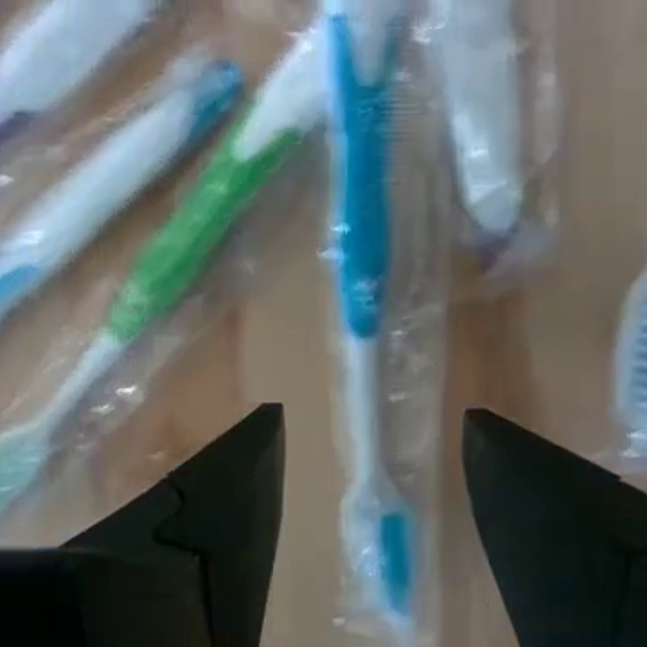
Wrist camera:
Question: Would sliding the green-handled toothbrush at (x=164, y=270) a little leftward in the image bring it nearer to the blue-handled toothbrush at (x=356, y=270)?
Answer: no

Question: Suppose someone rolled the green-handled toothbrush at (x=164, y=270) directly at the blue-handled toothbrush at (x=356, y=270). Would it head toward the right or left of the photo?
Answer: right

